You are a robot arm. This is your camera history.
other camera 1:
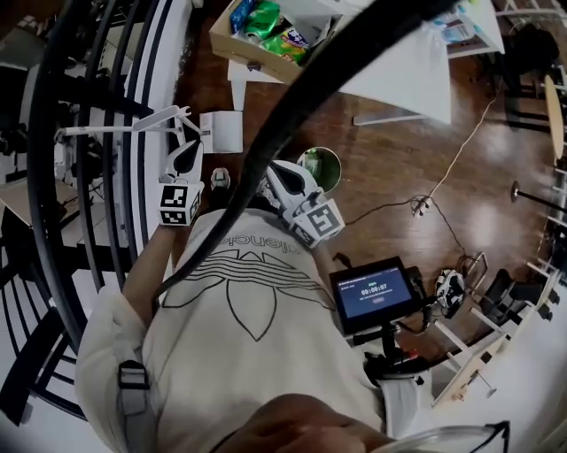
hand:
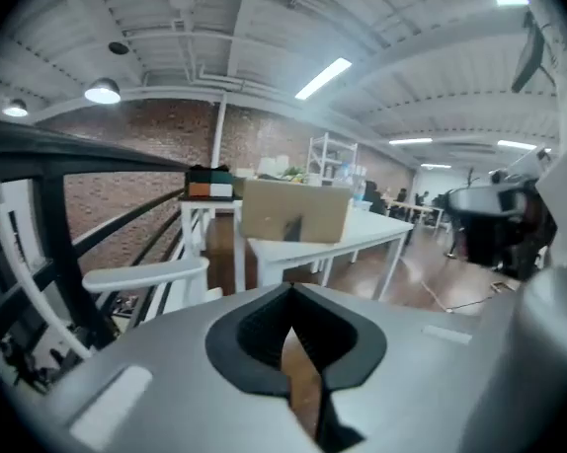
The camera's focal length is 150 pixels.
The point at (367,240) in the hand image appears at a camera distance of 44 cm.
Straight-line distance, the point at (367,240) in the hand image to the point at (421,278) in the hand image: 185 cm.
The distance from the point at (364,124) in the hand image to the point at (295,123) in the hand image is 197 cm.
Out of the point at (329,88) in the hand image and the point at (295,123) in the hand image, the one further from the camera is the point at (295,123) in the hand image.
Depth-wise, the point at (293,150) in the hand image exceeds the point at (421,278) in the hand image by 156 cm.
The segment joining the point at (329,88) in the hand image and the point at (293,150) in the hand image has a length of 149 cm.
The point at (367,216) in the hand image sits 72 cm from the camera.
